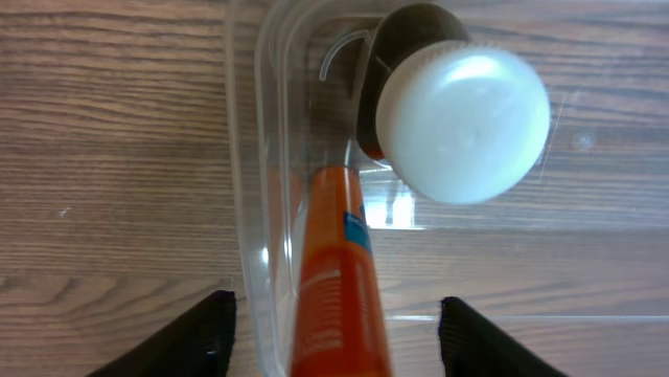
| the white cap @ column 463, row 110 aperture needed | 0.03 m. |
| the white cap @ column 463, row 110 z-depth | 0.06 m. |
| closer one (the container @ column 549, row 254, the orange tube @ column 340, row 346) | The orange tube. |
